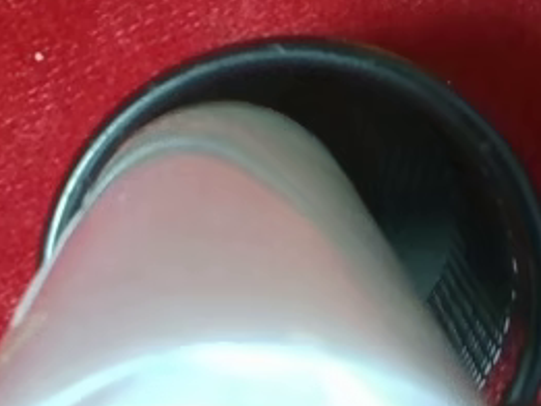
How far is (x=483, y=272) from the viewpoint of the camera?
243 mm

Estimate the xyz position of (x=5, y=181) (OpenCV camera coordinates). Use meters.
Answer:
(-0.066, -0.005, 0.308)

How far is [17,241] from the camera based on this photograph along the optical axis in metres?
0.31

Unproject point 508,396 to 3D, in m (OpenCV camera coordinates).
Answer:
(0.041, 0.033, 0.220)

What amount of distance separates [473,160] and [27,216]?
0.14m

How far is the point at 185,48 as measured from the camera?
0.30 metres

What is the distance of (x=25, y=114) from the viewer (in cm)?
30.5

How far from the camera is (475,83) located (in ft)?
1.00

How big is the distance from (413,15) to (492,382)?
0.347 feet

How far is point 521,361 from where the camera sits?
0.721ft

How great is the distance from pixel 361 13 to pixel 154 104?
105mm

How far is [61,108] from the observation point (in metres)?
0.30

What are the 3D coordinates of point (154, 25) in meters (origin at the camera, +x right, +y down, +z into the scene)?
(-0.028, -0.043, 0.301)

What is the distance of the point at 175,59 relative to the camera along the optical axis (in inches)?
11.92

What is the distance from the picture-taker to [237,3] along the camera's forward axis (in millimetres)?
300

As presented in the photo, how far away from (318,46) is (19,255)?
0.13 metres
